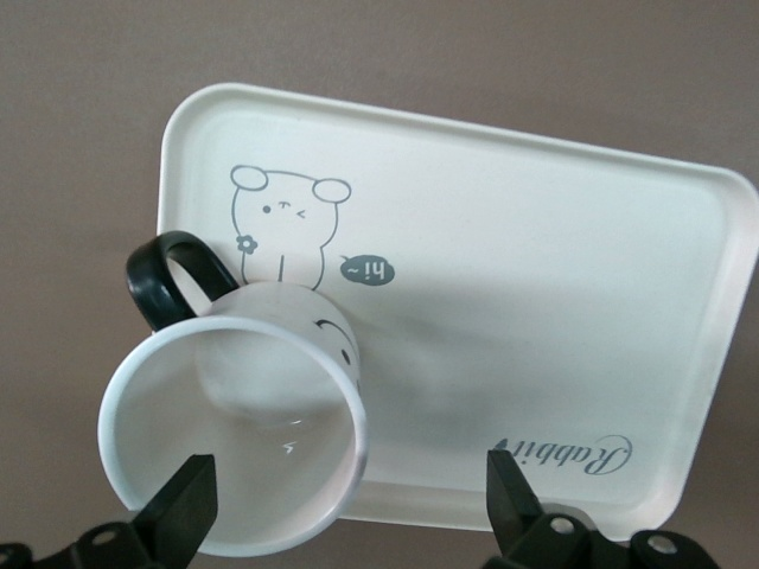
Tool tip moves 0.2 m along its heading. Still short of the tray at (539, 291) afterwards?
no
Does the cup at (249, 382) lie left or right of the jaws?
left
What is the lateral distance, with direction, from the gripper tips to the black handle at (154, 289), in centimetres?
left 7.1 cm
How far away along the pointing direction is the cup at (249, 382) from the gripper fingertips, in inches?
3.2 in
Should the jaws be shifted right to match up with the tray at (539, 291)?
yes
